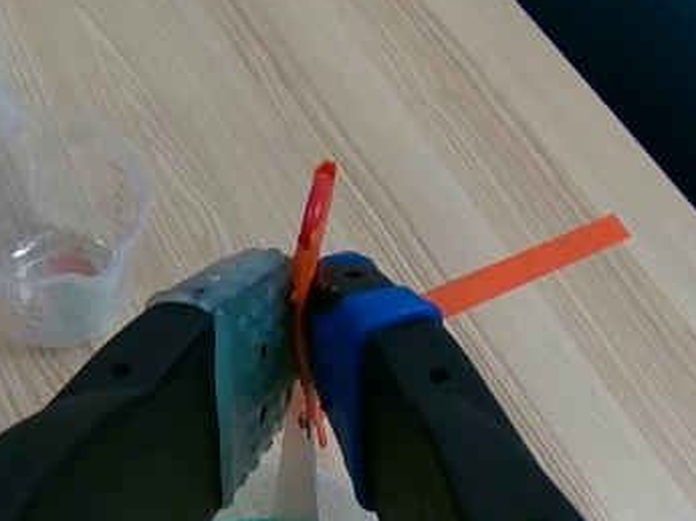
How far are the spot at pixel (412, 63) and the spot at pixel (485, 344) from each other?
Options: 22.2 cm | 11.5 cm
22.2 cm
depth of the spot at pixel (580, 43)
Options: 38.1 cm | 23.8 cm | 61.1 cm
61.1 cm
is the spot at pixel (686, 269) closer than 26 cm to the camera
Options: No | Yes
No
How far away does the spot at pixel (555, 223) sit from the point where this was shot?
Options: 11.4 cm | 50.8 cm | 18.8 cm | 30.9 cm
50.8 cm
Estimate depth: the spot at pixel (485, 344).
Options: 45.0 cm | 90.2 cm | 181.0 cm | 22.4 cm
45.0 cm
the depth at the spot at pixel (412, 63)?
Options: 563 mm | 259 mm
563 mm
